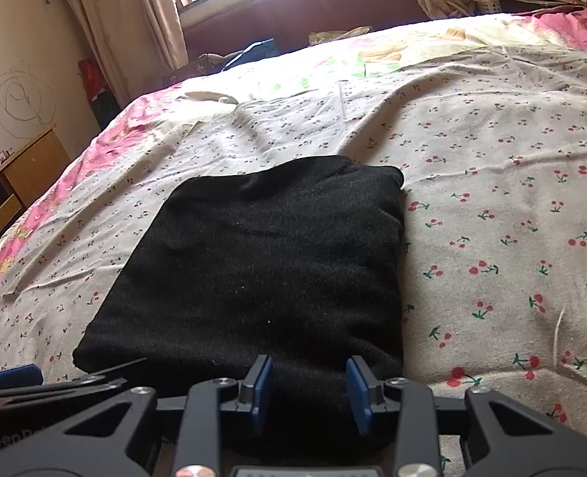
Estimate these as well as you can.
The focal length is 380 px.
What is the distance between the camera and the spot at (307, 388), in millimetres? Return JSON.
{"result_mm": 140}
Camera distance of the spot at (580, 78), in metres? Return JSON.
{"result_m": 0.40}
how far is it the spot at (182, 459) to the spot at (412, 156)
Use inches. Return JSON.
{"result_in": 13}
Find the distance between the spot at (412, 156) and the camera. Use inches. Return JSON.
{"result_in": 14}
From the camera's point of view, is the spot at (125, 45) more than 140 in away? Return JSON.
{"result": false}
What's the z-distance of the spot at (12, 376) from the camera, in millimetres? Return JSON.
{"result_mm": 169}
